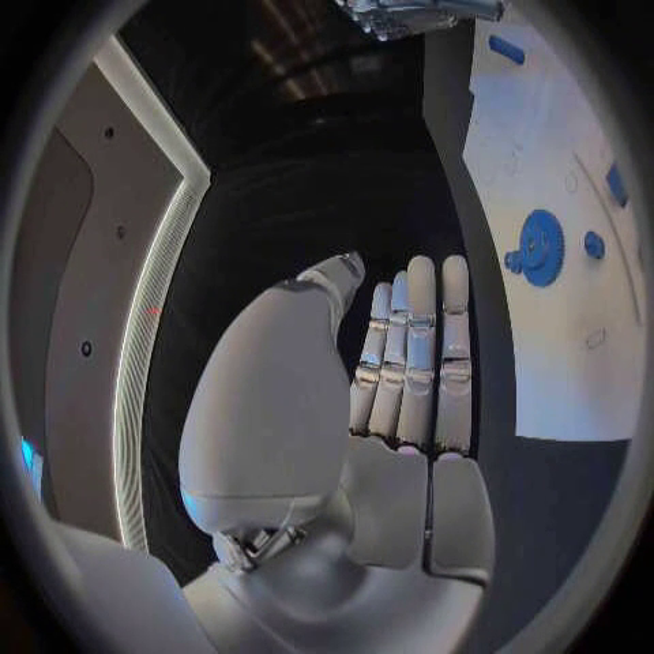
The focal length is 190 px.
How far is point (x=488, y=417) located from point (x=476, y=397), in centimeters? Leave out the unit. 5.2
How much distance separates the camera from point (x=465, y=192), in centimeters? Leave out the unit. 31.2
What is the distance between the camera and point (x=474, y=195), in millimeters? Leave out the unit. 267
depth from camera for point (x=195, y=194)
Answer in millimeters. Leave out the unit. 1189
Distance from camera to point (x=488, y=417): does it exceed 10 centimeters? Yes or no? Yes
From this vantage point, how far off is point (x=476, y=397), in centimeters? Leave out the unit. 27.6
